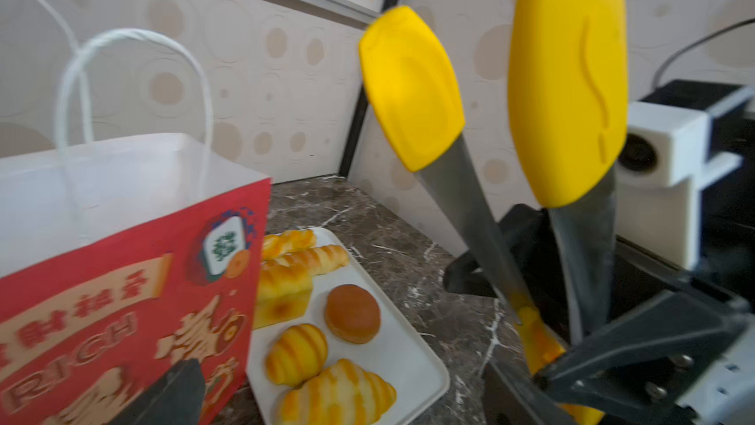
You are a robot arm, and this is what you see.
Question: Would a sideways shift to the camera's left take the gripper toward or away from the square loaf chunk seen at <284, 290>?
Answer: toward

Question: If the camera were rotated 180 degrees about its viewing axis, would the square loaf chunk seen at <284, 290> appear to the right of the gripper?
Answer: yes

